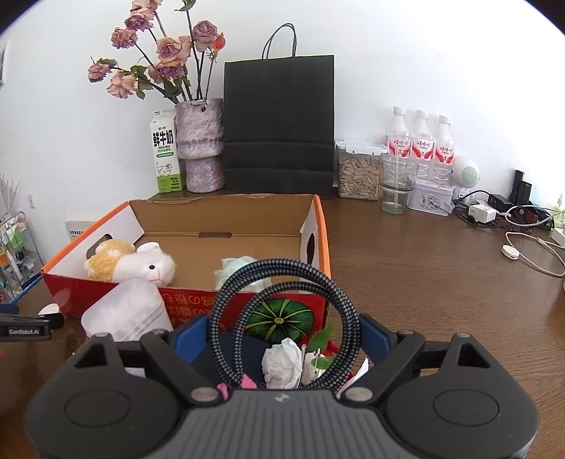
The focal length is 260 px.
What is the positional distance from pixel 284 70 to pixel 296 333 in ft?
1.753

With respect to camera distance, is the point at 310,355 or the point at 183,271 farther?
the point at 183,271

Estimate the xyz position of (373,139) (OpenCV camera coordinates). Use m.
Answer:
(0.230, -0.296, 0.602)

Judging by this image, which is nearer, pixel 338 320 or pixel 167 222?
pixel 338 320

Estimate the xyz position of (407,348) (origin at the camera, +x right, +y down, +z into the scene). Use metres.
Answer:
(0.041, 0.031, 0.076)

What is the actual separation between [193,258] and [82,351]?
1.052 ft

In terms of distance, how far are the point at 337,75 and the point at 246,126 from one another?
266 millimetres

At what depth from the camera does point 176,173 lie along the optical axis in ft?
2.159

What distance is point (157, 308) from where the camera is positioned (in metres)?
0.178

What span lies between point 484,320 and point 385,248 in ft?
0.642

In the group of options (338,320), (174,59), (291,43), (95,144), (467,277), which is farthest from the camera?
(95,144)

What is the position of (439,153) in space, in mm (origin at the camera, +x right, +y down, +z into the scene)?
(386, -252, 534)

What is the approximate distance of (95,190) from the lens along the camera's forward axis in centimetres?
85.3

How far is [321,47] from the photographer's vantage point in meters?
0.498

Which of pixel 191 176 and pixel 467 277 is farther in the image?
pixel 191 176

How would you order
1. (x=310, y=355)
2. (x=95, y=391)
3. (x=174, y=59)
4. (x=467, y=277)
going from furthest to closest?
(x=174, y=59) > (x=467, y=277) > (x=310, y=355) > (x=95, y=391)

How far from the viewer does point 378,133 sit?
1.936ft

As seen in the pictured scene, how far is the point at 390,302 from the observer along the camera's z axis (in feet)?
0.943

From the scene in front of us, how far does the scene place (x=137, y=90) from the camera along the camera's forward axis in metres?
0.465

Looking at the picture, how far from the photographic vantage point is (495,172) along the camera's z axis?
1.793 ft

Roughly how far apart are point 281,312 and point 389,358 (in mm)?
138

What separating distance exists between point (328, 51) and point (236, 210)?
48.5 cm

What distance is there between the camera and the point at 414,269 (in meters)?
0.345
